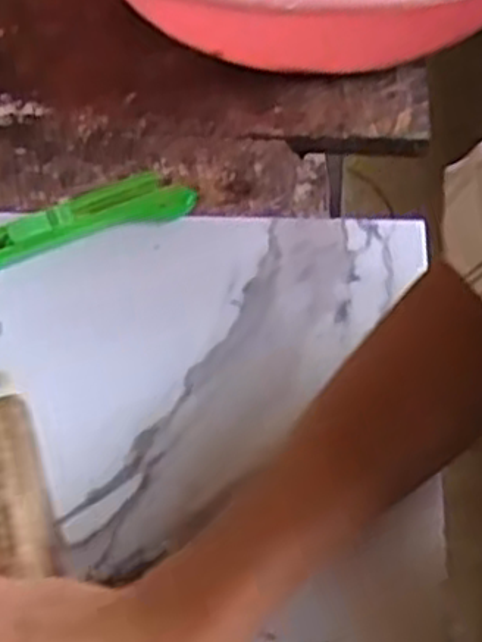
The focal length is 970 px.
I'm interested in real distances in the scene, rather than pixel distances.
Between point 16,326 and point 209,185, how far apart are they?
5.54 inches

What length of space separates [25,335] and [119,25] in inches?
9.07

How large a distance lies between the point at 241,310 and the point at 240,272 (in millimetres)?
24

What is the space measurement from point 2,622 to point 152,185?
26.0 cm

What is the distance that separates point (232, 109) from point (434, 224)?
151 millimetres

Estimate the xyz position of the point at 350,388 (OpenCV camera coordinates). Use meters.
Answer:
(0.045, 0.027, 0.401)

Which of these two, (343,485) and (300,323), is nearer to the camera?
(343,485)

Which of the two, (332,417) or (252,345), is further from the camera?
(252,345)

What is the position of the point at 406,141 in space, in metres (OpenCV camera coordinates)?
(0.103, -0.111, 0.593)

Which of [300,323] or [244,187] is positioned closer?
[300,323]

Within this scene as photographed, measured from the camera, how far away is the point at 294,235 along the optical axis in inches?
21.05

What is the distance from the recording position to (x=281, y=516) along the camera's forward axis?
0.39 m

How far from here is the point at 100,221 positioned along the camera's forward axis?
536mm

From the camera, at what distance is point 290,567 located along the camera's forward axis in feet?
1.26

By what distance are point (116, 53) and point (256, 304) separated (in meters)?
0.21

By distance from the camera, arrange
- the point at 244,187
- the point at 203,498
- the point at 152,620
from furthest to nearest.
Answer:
1. the point at 244,187
2. the point at 203,498
3. the point at 152,620

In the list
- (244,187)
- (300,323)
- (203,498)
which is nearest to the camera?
(203,498)

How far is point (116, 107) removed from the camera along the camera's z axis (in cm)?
60.3

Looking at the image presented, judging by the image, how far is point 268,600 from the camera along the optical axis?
381mm

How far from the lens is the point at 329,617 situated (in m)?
0.43

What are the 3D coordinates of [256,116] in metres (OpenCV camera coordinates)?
(0.009, -0.127, 0.595)

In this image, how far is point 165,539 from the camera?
1.477 feet

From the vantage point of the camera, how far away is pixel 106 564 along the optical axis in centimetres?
44.6
